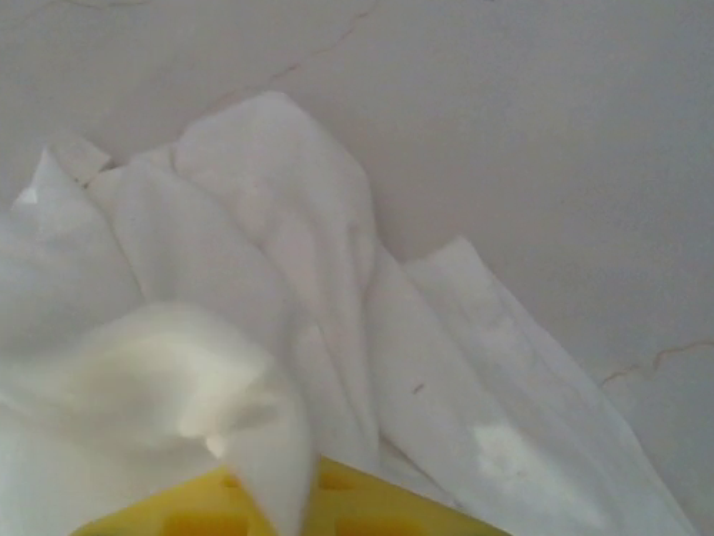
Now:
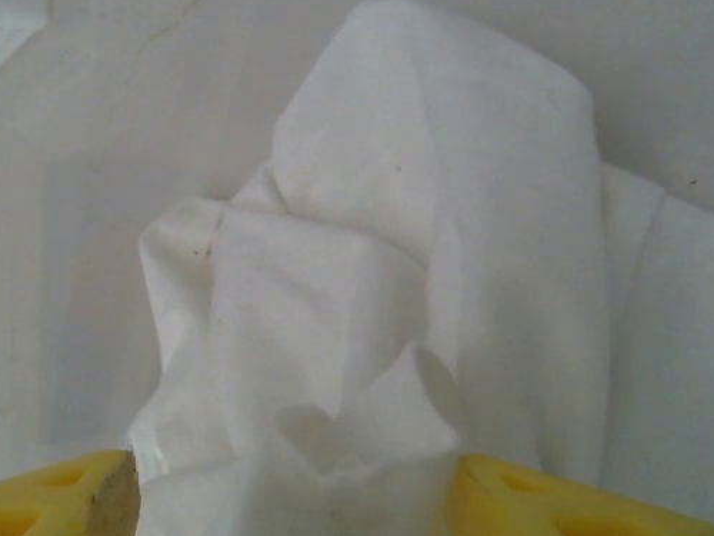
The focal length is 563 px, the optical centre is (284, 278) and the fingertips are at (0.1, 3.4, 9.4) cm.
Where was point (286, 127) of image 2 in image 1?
[196, 131]
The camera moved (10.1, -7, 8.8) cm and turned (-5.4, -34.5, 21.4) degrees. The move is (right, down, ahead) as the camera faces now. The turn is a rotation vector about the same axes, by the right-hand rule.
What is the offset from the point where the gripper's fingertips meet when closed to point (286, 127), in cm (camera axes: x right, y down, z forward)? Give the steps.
In image 1: (196, 131)
Lens distortion: small
Corrected for the turn = (196, 131) rotated by (5.4, 34.5, -21.4) degrees = (481, 40)
Shift in x = 481 - 286 = 195 px
Pixels from centre = 481 - 284 = 197 px
Depth = (focal length · move right - pixels from centre · move ahead) / shift = (563 · 10.1 - 197 · 8.8) / 195 = (5686.3 - 1733.6) / 195 = 3952.7 / 195 = 20.3 cm
Right of the camera = (x - centre x) · depth / focal length = (286 - 284) · 20.3 / 563 = 0.1 cm
Down from the camera = (y - centre y) · depth / focal length = (127 - 278) · 20.3 / 563 = -5.4 cm
Offset = (right, down, depth) - fingertips = (0.1, -5.4, 20.3) - (0.1, 3.4, 9.4) = (0.0, -8.8, 10.9) cm
Between the fingers? no
